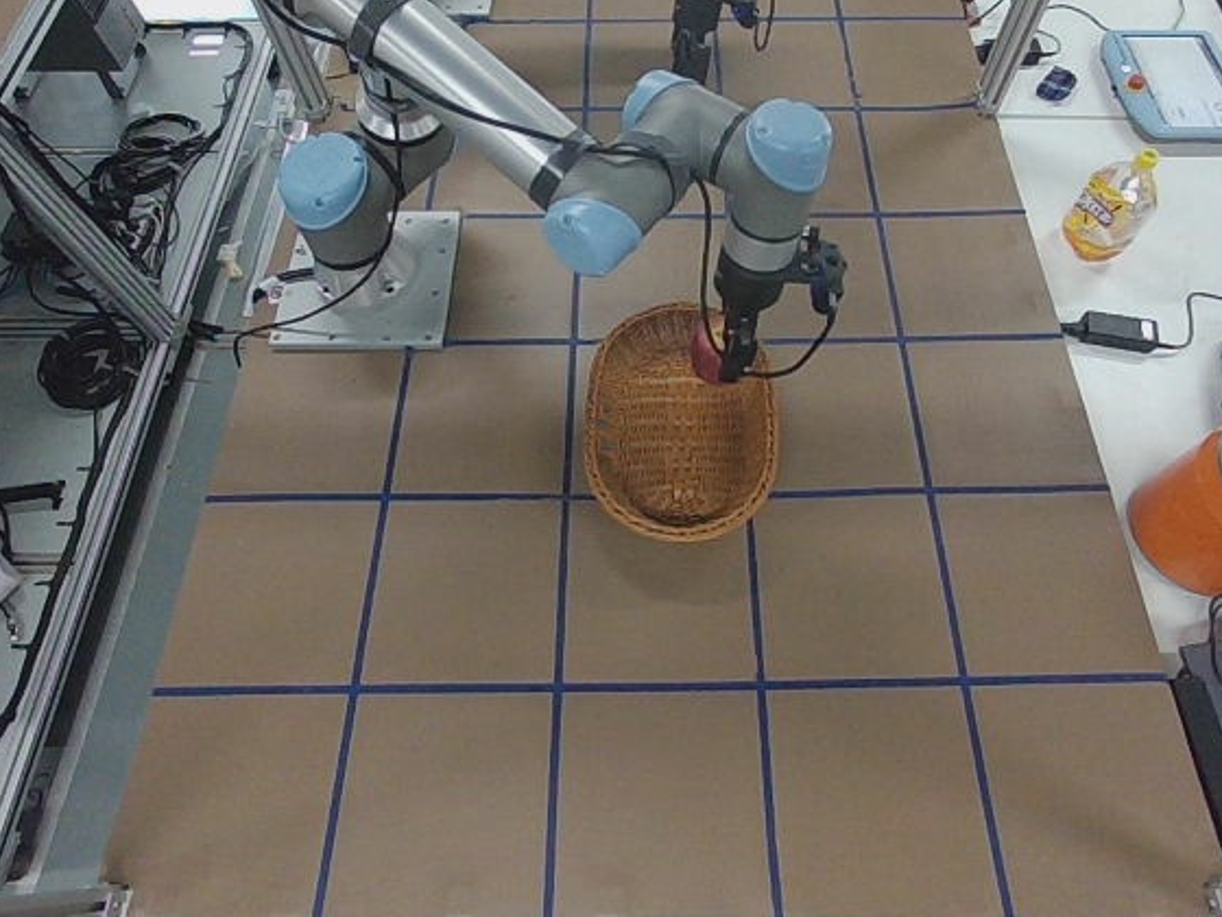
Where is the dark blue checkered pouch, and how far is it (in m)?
(1055, 86), 1.518 m
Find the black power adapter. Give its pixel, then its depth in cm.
(1103, 328), 125.8 cm
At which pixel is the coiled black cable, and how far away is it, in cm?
(88, 363), 200.7 cm
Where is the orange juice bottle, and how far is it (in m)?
(1116, 201), 1.250 m
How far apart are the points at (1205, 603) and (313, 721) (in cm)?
112.1
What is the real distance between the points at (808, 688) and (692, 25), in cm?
98.8
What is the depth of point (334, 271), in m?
1.15
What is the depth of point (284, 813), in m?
0.88
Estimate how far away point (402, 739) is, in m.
0.92
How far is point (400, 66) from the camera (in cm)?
67.2
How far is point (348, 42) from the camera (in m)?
0.68
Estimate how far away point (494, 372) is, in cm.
115.5
